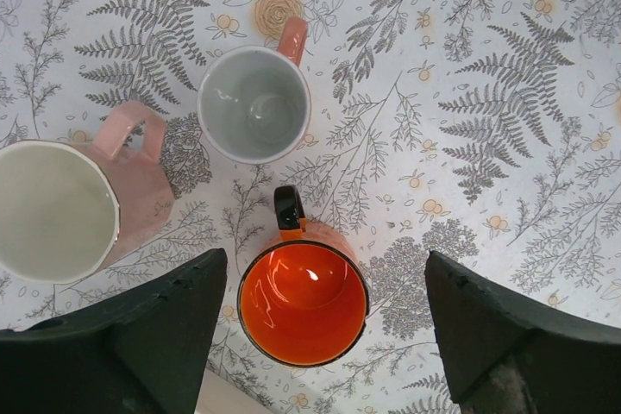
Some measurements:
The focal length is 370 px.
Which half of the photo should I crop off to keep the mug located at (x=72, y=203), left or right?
right
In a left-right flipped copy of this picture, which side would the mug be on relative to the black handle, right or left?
right
